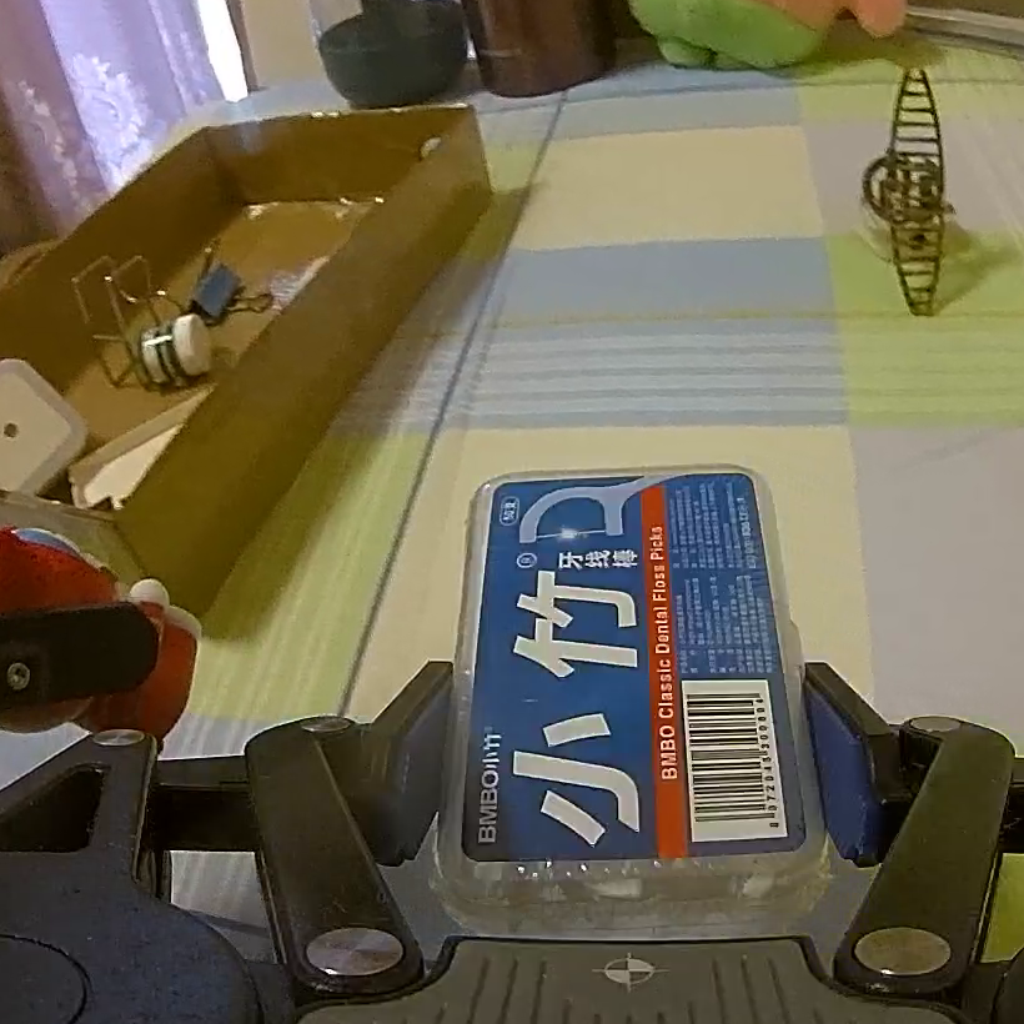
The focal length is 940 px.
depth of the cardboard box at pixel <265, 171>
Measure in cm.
58.0 cm
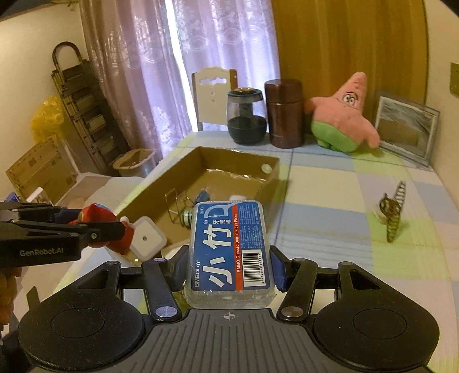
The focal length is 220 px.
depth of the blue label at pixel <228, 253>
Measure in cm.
12.2 cm
